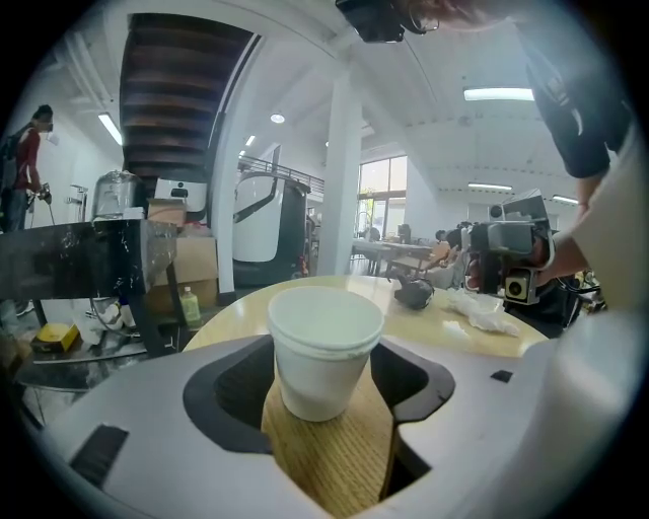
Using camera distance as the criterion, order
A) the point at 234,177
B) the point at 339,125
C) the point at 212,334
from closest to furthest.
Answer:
the point at 212,334 → the point at 234,177 → the point at 339,125

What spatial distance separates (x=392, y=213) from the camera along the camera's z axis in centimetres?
562.4

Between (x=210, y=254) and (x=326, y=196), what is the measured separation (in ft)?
3.358

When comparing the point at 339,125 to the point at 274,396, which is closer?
the point at 274,396

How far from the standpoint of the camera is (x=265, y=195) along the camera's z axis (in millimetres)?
1208

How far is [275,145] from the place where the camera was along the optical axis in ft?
17.902

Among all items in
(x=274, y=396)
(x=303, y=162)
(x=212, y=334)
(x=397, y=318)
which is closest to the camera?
(x=274, y=396)

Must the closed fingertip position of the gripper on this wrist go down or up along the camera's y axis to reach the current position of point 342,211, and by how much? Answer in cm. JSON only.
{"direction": "up", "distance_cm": 45.1}

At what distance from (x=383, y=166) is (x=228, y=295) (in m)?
7.089

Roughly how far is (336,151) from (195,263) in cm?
137.1

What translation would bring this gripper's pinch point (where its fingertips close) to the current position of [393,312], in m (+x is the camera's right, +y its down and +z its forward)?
(0.116, 0.043, 0.147)

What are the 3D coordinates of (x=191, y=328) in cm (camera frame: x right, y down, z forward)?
(-72.7, 37.6, 63.0)

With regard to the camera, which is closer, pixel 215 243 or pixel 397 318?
pixel 397 318

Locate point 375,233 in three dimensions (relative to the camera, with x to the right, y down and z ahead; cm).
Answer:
(113.3, -59.2, 335.1)

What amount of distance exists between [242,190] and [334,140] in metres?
0.930

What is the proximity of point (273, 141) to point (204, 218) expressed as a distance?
6.145m

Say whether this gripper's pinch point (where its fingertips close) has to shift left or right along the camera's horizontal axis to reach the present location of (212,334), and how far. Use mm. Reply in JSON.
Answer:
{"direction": "left", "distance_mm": 143}

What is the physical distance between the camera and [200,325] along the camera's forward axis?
0.677 meters

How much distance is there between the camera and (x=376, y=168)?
5929mm

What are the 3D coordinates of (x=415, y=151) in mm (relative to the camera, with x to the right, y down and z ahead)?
(1815, -2199, 2468)

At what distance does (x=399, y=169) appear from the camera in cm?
528.5

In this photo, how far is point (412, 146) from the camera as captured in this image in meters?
2.329

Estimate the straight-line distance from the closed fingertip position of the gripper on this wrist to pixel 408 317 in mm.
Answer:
193

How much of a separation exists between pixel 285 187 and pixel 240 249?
68.5 cm

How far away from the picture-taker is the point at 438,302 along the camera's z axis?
0.992ft

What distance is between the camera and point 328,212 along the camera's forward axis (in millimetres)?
1313

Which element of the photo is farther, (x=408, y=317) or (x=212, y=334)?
(x=408, y=317)
